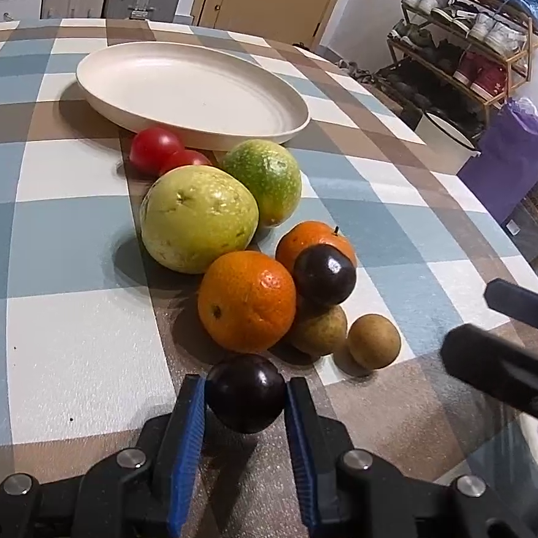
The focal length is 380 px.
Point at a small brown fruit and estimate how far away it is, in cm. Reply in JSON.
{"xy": [320, 329], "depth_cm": 17.8}
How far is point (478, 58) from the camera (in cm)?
126.4
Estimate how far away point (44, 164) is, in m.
0.229
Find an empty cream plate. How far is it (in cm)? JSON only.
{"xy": [194, 89], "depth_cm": 35.0}
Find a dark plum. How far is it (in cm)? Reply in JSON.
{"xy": [324, 275], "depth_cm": 16.9}
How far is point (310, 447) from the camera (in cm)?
8.7
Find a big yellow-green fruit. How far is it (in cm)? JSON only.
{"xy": [197, 218], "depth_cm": 16.8}
